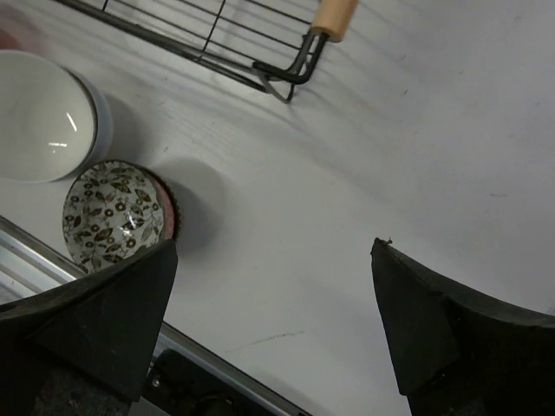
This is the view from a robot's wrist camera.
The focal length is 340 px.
Moving straight along its axis, the tool tip reaches the level of the wooden handle after 4.1 inches.
Looking through the camera, the patterned bowl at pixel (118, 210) is about 14.5 inches away.
The wooden handle lies to the gripper's right.
To center on the patterned bowl, the arm must translate left.
